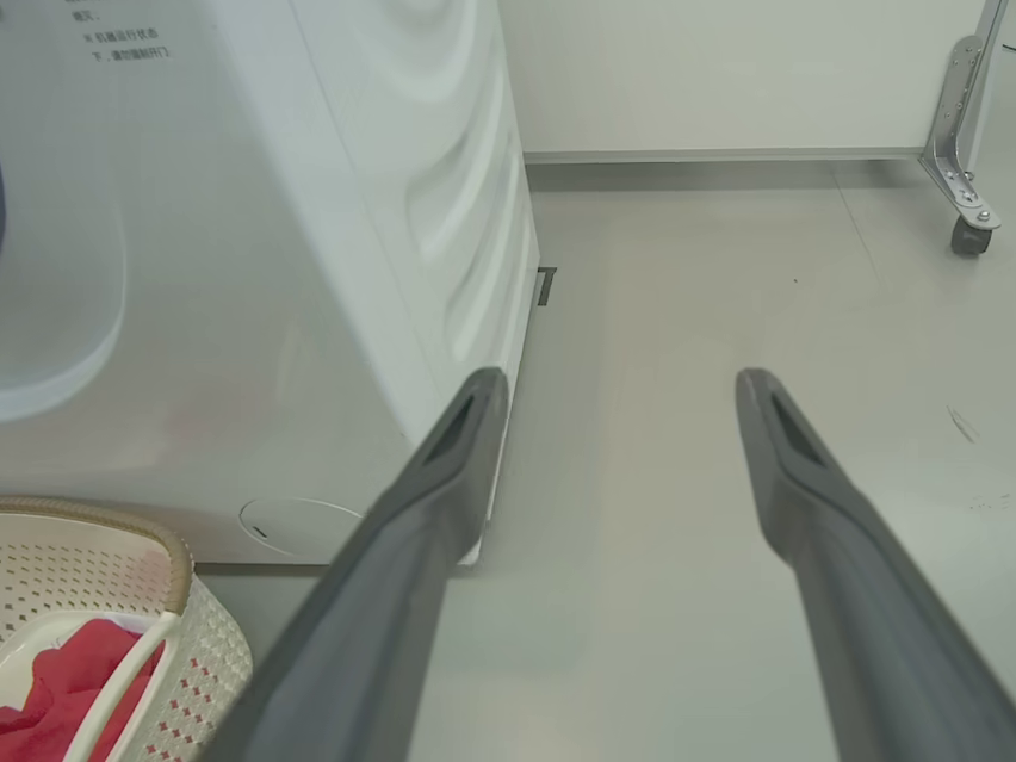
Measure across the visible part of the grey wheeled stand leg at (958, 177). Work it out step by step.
Real size ≈ 27.5 cm
Endpoints: (949, 63), (965, 254)
Apparent size = √((965 − 949)² + (254 − 63)²) = 192 px
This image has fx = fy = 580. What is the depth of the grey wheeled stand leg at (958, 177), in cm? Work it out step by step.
Depth = focal length × real size ÷ apparent size = 580 × 27.5 ÷ 192 = 83.1 cm
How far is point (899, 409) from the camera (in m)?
0.635
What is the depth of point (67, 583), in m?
0.492
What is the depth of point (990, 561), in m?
0.504
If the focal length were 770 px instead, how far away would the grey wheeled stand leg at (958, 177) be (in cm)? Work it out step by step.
Depth = focal length × real size ÷ apparent size = 770 × 27.5 ÷ 192 = 110.3 cm
